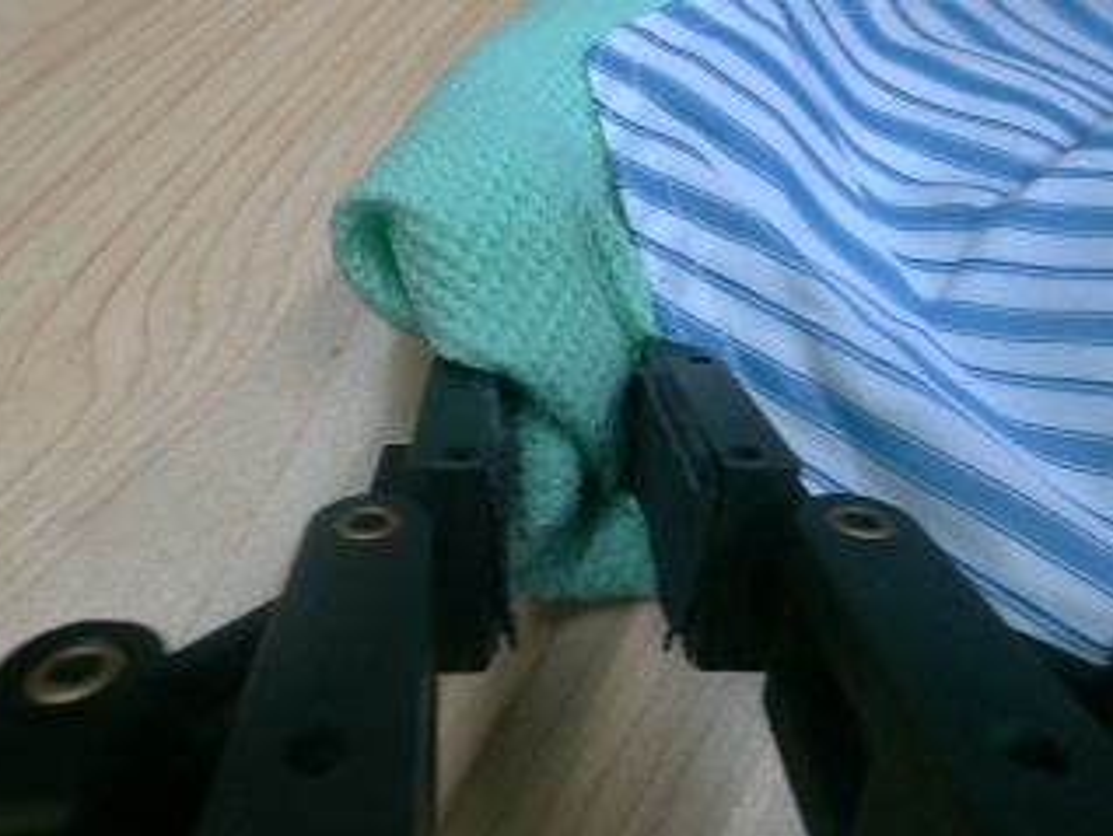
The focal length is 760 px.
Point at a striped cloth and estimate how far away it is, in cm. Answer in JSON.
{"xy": [971, 264], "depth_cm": 11.6}
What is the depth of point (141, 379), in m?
0.116
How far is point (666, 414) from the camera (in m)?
0.087
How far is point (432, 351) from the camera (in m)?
0.119
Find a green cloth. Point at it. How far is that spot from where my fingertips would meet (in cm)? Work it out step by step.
Where the fingertips would meet: at (586, 433), depth ≈ 11.2 cm
Green cloth: at (558, 334), depth ≈ 9.5 cm
Ahead = object depth - fingertip depth = 9.5 - 11.2 = -1.7 cm
Right of the fingertips ≈ -0.5 cm
Down from the fingertips ≈ -1.3 cm
Distance = sqrt(ahead^2 + right^2 + down^2) = sqrt((-1.7)^2 + (-0.5)^2 + (-1.3)^2) = 2.2 cm
